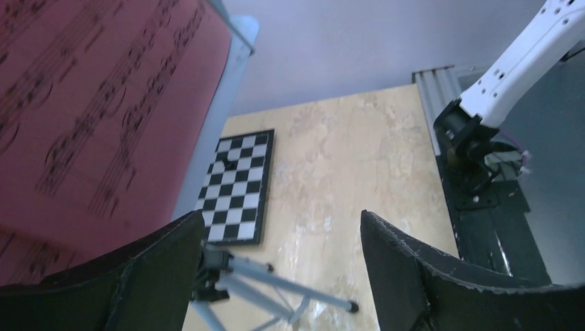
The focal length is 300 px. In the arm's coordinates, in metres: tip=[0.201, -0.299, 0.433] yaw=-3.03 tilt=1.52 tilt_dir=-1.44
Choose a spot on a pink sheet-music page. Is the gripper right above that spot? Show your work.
Pink sheet-music page: at (112, 63)
Going straight down, the gripper lands: below the image
Offset right in the image ≈ -0.069 m
Offset up in the image ≈ 0.065 m
Image right, in the arm's axes = (cos(yaw), sin(yaw)) = (cos(-3.03), sin(-3.03)) = (-0.994, -0.111)
Image up, in the arm's axes = (-sin(yaw), cos(yaw)) = (0.111, -0.994)
Move = offset right × image right + offset up × image up = -0.069 × (-0.994, -0.111) + 0.065 × (0.111, -0.994) = (0.076, -0.057) m
Goal = tip + move = (0.201, -0.299) + (0.076, -0.057) = (0.277, -0.356) m
Distance to move = √(0.076² + (-0.057)²) = 0.095 m
Lined up (within 0.02 m)? 0.095 ≥ 0.02, so no
